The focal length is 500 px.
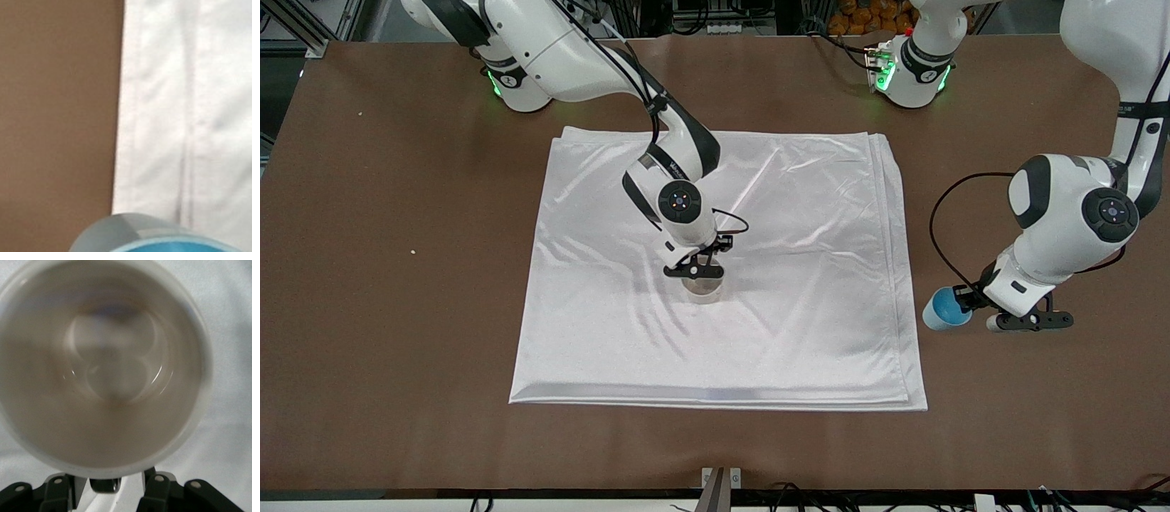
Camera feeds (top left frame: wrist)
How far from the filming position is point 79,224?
31.5 centimetres

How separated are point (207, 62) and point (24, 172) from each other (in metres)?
0.135

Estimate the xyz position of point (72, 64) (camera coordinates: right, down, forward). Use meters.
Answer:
(-0.034, -0.038, 0.319)

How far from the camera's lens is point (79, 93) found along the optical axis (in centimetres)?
31.8

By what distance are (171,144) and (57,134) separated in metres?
0.073

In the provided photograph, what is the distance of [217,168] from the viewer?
324 mm

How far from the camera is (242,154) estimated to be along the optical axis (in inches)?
12.84

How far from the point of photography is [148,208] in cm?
31.9

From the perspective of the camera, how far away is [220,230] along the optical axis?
1.055 ft

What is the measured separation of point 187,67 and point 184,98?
0.064ft

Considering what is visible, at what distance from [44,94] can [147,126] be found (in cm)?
6.8

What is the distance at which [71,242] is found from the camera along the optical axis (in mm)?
314

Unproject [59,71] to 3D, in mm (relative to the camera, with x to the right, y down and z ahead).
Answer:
(-42, -34, 318)

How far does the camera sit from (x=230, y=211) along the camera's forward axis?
0.323m

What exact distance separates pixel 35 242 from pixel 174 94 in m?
0.129

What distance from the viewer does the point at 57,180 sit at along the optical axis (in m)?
0.315

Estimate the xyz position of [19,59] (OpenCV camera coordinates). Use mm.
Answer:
(-67, -42, 315)
